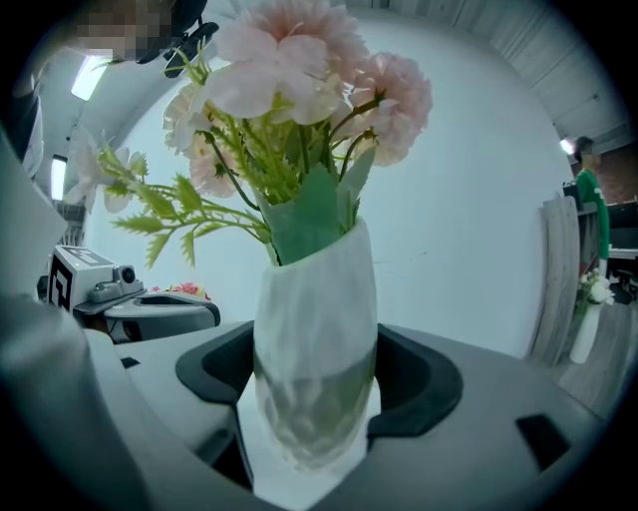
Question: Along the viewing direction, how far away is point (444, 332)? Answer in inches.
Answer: 11.0 inches from the camera.

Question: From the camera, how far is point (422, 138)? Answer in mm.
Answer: Roughly 274 millimeters from the viewpoint.

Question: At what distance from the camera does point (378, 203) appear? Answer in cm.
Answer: It's 29.6 centimeters away.

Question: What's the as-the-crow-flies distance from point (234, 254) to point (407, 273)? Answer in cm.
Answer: Straight line: 40.0 centimeters.

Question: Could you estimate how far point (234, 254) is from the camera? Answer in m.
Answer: It's about 0.344 meters away.

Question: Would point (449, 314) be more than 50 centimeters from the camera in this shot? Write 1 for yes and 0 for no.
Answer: 0

